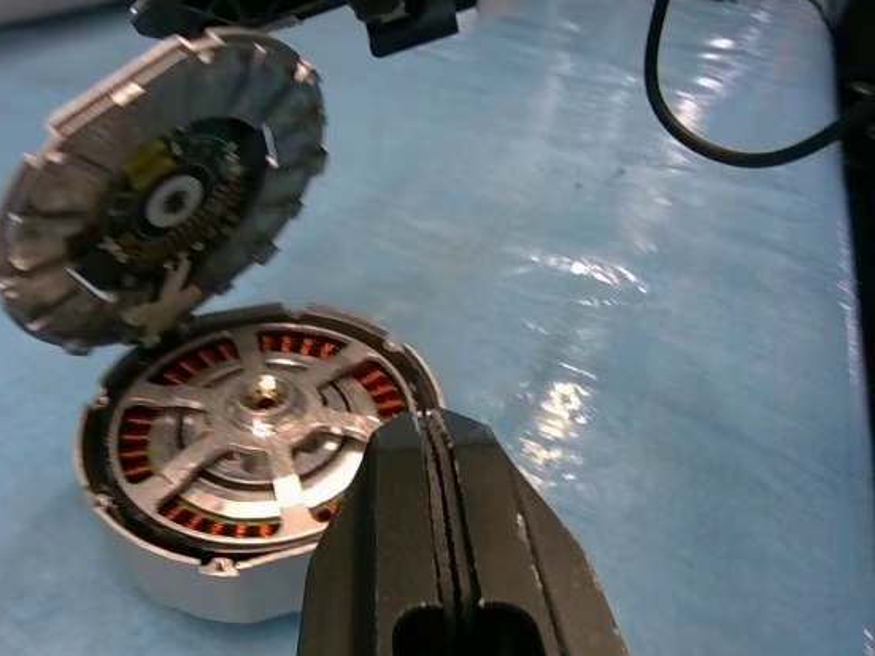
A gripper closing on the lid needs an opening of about 9.4 centimetres.
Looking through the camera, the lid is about 15.4 centimetres away.
